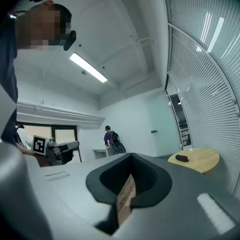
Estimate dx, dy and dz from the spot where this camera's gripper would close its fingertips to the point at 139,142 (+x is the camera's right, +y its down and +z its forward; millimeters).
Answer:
(668, 750, 2287)

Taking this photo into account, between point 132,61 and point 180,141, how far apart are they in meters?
3.101

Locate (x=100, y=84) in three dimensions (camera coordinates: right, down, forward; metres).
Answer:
(-0.886, -1.506, 2.859)

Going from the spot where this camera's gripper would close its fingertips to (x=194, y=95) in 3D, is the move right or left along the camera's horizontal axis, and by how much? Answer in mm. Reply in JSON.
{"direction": "right", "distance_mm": 1031}

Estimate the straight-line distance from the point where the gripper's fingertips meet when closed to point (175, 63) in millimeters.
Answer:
1570

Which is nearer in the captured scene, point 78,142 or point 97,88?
point 78,142

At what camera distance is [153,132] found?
2086 mm

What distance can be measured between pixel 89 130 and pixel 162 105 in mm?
2972

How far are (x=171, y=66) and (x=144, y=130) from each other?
78.11 inches

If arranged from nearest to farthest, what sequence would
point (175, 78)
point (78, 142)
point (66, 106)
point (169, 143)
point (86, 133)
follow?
point (78, 142), point (175, 78), point (169, 143), point (66, 106), point (86, 133)

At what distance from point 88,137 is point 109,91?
229.9cm

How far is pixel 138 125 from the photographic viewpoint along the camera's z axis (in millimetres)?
2445

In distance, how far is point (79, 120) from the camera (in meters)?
2.535

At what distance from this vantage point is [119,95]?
9.730 ft

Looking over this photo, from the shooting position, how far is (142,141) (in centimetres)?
234.2

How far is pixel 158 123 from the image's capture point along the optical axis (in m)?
2.097

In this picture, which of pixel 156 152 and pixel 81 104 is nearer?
pixel 156 152

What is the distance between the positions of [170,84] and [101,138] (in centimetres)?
376.4

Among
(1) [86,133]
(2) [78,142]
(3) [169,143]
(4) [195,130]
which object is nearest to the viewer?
(2) [78,142]

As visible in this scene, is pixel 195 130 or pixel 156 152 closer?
pixel 195 130

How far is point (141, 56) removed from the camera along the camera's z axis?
169.9 centimetres

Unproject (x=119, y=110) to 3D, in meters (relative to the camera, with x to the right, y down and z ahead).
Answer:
(-0.033, -0.374, 2.891)

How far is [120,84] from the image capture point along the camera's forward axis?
3002mm

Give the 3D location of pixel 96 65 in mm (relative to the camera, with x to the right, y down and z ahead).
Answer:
(-804, -1742, 1941)

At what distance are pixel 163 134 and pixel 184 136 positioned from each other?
2.697 ft

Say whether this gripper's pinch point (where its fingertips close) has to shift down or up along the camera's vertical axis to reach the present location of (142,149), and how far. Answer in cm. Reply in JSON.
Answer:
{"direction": "down", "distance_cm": 101.6}

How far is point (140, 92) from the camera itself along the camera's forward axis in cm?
250.8
